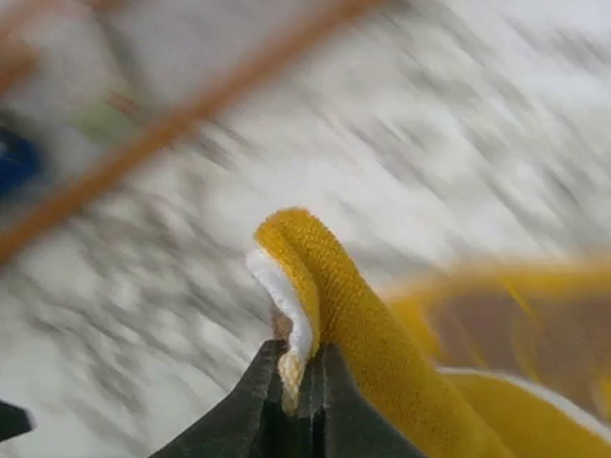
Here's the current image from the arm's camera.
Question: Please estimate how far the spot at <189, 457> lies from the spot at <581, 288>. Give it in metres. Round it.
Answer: 0.30 m

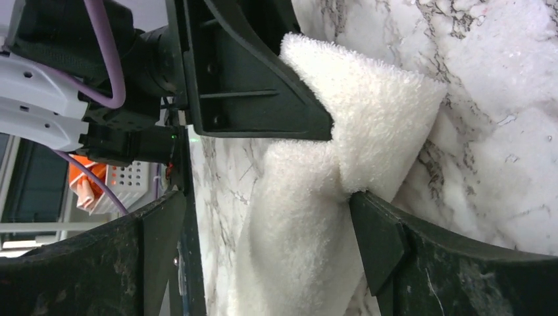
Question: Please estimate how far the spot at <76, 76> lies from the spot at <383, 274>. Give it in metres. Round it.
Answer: 0.24 m

